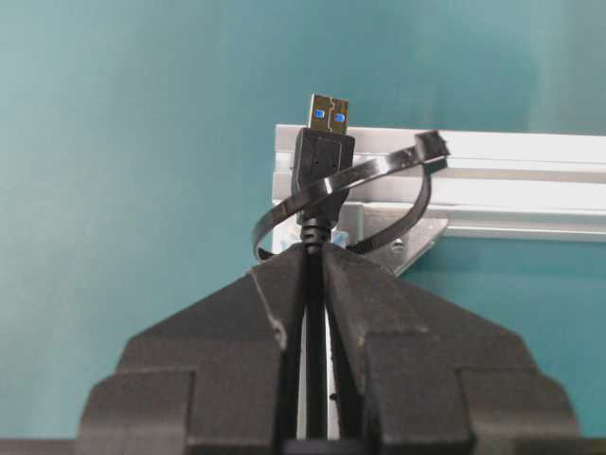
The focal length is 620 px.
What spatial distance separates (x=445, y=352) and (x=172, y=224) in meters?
0.17

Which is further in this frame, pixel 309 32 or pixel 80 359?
pixel 309 32

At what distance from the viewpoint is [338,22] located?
257 mm

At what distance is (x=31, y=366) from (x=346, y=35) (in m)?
0.17

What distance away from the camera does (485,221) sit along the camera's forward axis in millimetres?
206

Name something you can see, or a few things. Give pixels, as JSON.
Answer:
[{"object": "wire", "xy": [319, 170]}]

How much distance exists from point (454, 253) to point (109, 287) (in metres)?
0.12

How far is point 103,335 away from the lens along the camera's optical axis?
0.21 m

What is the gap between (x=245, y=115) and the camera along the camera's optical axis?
0.24 metres

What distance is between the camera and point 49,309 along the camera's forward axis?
0.22m

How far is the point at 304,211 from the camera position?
15.9 centimetres

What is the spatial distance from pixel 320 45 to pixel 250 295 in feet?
0.58

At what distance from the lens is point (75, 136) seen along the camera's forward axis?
0.24m

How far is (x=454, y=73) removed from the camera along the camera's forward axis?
24.8cm

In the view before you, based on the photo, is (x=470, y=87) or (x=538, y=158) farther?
(x=470, y=87)

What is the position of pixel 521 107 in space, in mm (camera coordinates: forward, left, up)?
(243, -88, 51)

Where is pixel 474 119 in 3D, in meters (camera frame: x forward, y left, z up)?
(0.241, -0.069, 0.045)

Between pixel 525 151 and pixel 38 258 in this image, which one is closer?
pixel 525 151
